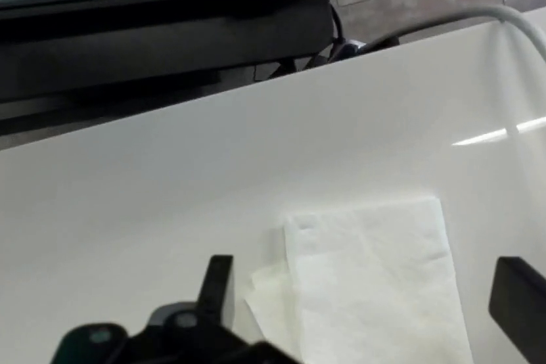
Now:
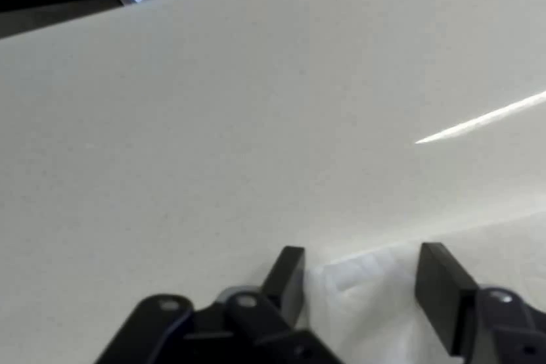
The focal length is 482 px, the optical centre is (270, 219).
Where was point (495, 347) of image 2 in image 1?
on the gripper
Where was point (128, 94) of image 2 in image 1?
[216, 129]
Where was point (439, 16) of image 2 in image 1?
[372, 95]
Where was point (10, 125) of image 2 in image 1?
[167, 141]
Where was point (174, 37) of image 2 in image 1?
[238, 104]
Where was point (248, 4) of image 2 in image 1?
[274, 90]
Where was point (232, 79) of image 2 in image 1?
[264, 124]
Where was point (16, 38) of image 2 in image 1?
[173, 104]
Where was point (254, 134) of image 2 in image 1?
[272, 150]
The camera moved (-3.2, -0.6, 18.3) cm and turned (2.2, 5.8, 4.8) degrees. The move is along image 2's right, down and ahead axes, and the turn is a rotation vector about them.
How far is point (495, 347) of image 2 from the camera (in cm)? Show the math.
Match in image 1: it moves with the camera, so can't triangulate
Estimated depth ≈ 9.6 cm
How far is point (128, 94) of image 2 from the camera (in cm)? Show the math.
Match in image 1: (216, 129)
Lens distortion: small
Without the rotation = (216, 129) rotated by (-2.2, -5.8, -4.8) degrees = (160, 154)
Disparity in y = 154 - 94 = 60 px
Pixels from centre = 154 - 219 = -65 px
Depth = (focal length · move down - pixels from centre · move ahead) / disparity = (482 · (-0.6) - (-65) · 18.3) / 60 = (-289.2 - (-1189.5)) / 60 = 900.3 / 60 = 15.0 cm
